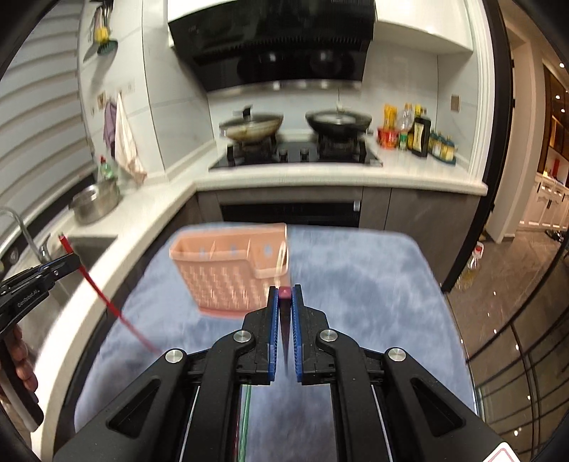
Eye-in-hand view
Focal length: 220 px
Weighing the surface at x=343, y=281 against the surface at x=271, y=156 for camera distance, the nearer is the surface at x=343, y=281.
Seen from the camera, the surface at x=341, y=69 lies at a depth of 33.7 inches.
In the depth comparison of the surface at x=116, y=249 and the surface at x=195, y=203, the closer one is the surface at x=116, y=249.
The distance between the lens and the surface at x=313, y=163 is 33.8 inches.
The z-distance from the camera to the surface at x=331, y=194 is 32.8 inches.
